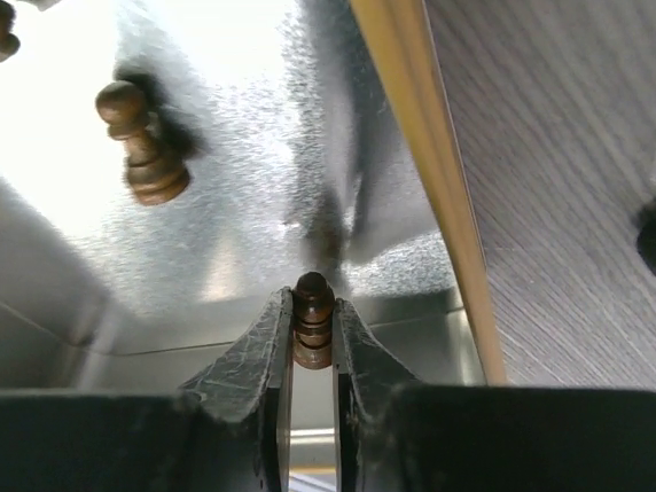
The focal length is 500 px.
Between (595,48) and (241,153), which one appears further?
(241,153)

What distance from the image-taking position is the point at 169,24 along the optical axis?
110mm

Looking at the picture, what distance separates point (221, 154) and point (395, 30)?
7.4 cm

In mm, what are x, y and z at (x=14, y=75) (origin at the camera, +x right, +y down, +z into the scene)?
(-79, -43, 123)

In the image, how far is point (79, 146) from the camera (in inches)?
5.50

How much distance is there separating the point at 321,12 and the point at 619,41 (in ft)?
0.214

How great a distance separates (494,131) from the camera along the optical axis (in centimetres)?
12.8

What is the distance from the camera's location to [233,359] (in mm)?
93

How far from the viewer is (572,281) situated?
0.175 m

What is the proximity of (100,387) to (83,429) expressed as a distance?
0.692 ft

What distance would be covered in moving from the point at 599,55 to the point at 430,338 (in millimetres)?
106

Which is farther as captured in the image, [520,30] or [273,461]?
[520,30]

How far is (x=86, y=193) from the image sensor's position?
0.154 m

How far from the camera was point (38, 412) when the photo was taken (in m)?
0.033

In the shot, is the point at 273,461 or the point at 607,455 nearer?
the point at 607,455

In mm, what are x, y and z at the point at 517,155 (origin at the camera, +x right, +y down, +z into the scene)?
(51, -24, 134)

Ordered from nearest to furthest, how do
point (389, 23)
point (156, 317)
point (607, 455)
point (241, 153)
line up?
point (607, 455) → point (389, 23) → point (241, 153) → point (156, 317)

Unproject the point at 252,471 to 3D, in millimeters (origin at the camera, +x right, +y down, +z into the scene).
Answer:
(-9, 27, 59)

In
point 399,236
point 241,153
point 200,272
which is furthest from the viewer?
point 200,272

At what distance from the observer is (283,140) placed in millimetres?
133

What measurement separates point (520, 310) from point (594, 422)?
0.168 m

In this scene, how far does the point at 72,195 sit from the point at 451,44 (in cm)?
12.0

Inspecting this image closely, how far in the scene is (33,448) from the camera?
3.1cm
